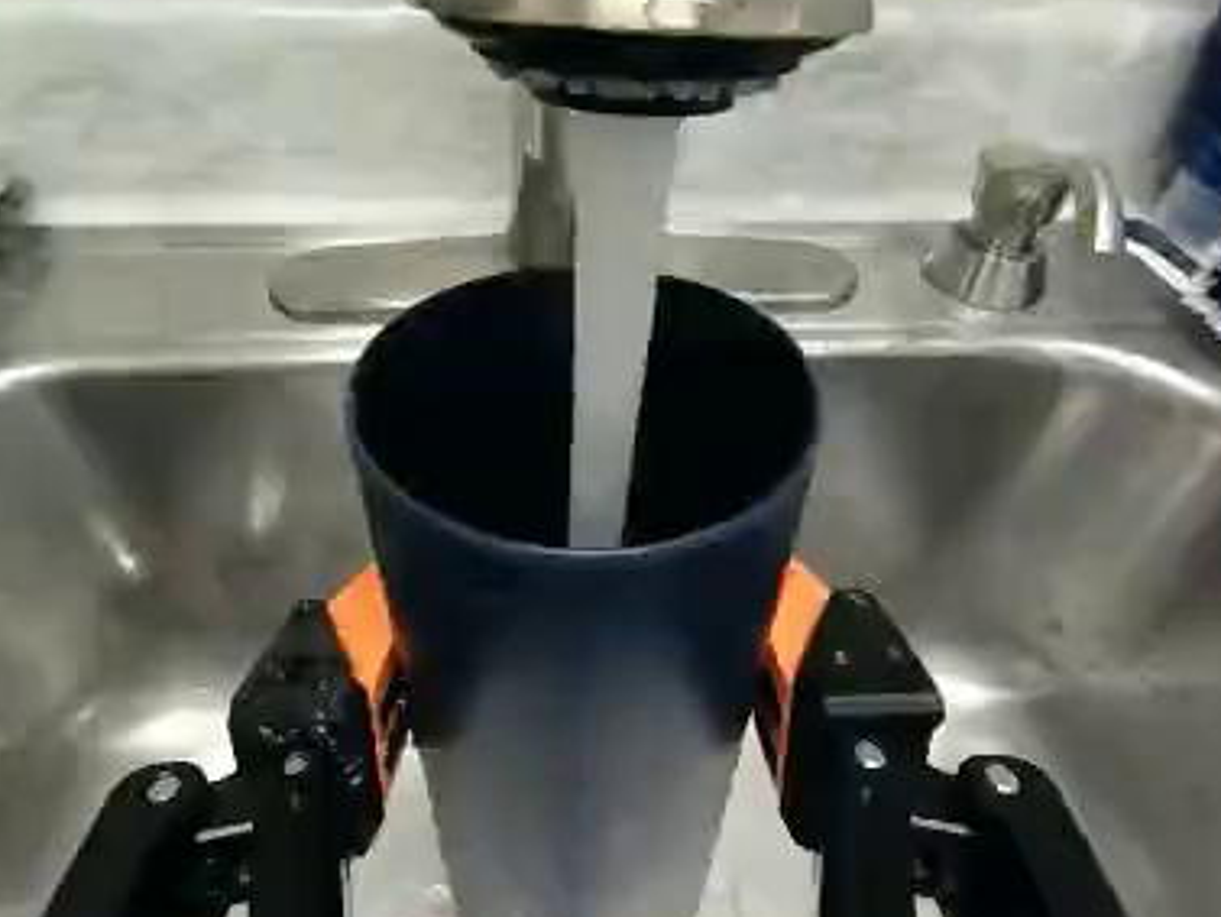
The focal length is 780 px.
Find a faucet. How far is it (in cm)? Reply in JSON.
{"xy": [986, 260], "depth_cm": 35.1}
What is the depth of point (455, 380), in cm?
13.9
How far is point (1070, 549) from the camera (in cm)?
36.7
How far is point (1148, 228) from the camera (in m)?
0.408
